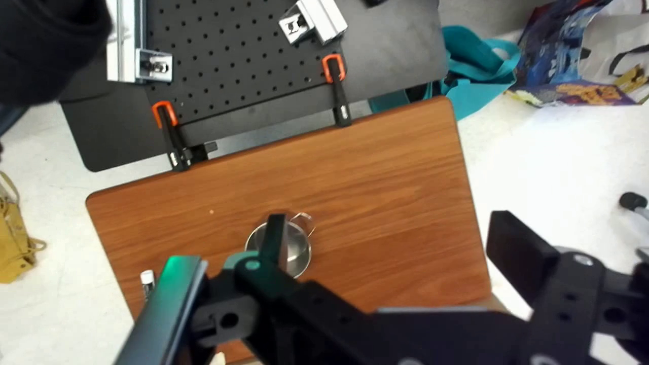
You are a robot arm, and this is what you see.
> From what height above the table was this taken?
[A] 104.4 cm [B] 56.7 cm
[B] 56.7 cm
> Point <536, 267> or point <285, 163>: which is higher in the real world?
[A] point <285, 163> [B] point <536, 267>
[B] point <536, 267>
